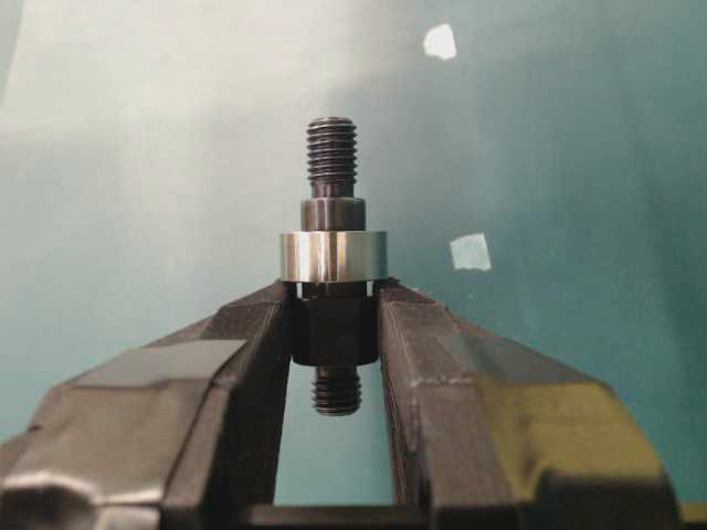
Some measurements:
pixel <155, 122> observed depth = 25.1 centimetres
est. distance pixel <343, 304> to pixel <155, 122> = 13.3 centimetres
pixel <376, 417> to pixel <597, 152> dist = 10.3 centimetres
depth at pixel <376, 417> = 20.5 centimetres
camera distance difference pixel <572, 144> vs pixel <343, 304> = 6.6 centimetres
line length pixel <572, 144> to pixel <612, 136> = 1.2 centimetres
pixel <56, 244> distance to camera = 23.6 centimetres
